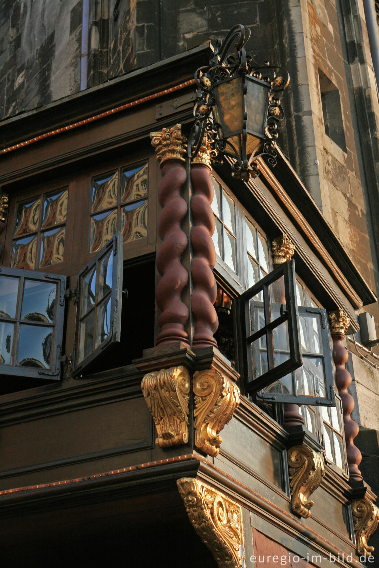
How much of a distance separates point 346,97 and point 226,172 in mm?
11352

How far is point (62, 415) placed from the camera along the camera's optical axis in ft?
27.1

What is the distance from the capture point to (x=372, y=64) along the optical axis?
72.5 ft

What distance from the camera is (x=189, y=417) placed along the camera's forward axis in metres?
7.35

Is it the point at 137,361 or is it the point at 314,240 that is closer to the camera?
the point at 137,361

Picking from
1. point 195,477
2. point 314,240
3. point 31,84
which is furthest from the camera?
point 31,84

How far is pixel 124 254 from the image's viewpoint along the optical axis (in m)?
8.88

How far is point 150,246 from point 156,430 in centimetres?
217

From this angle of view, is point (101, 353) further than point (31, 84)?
No

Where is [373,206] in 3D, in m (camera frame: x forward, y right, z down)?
(20.41, 4.53, -1.91)

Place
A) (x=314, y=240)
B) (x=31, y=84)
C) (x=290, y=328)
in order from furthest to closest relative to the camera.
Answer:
(x=31, y=84)
(x=314, y=240)
(x=290, y=328)

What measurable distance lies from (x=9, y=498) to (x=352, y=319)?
6.86 metres

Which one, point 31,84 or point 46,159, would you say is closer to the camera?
point 46,159

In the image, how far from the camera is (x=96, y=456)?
7.73 m

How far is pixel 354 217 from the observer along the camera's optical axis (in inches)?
742

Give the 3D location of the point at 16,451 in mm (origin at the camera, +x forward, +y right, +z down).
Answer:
(8383, -1756, 1696)

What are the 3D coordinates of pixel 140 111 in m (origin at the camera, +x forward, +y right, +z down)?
(9.43, -0.56, -1.96)

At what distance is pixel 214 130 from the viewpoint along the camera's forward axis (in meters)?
7.73

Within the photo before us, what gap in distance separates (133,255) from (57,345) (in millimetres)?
1236

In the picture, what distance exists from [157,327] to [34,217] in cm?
274

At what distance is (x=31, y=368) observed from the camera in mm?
8438

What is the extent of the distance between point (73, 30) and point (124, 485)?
14510 millimetres

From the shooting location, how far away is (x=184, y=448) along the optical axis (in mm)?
7262
